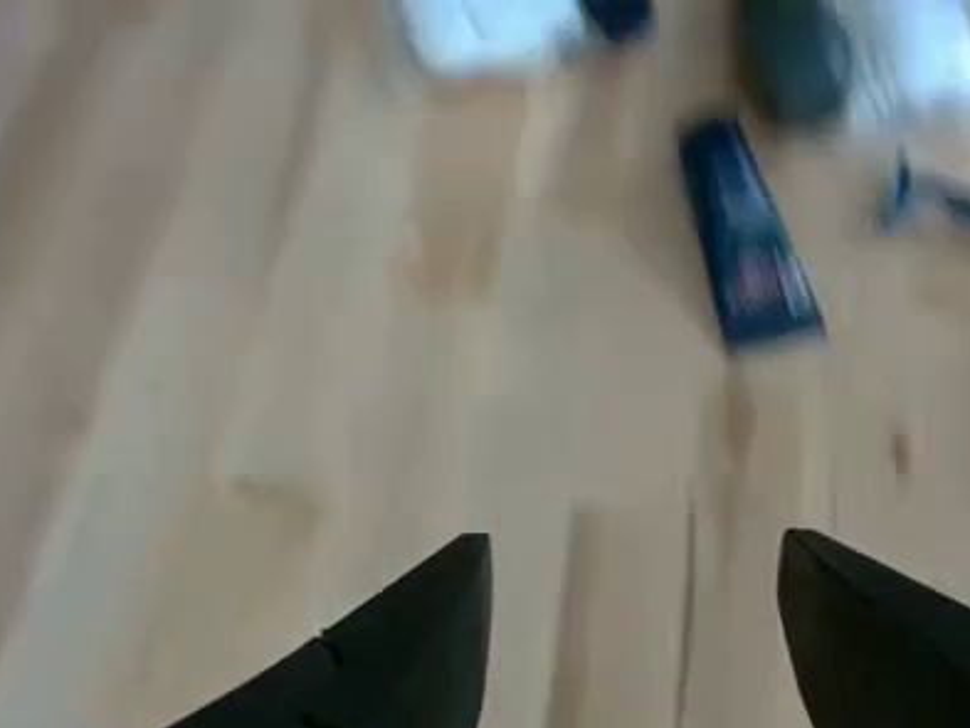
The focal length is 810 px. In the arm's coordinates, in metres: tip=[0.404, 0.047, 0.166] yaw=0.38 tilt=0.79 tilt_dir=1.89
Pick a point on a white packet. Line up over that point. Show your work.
White packet: pixel (929, 65)
Where the gripper would land: (574, 710)
Error right in the picture: about 0.165 m
Error up in the picture: about 0.288 m
Picture right, in the arm's axes = (cos(yaw), sin(yaw)) = (cos(0.38), sin(0.38)) = (0.929, 0.371)
Picture up, in the arm's axes = (-sin(yaw), cos(yaw)) = (-0.371, 0.929)
Move = error right * picture right + error up * picture up = 0.165 * (0.929, 0.371) + 0.288 * (-0.371, 0.929) = (0.046, 0.329) m
Target = tip + move = (0.404, 0.047) + (0.046, 0.329) = (0.450, 0.376) m
Length of the move = sqrt(0.046^2 + 0.329^2) = 0.332 m
Already lined up (within 0.02 m)? 0.332 >= 0.02, so no
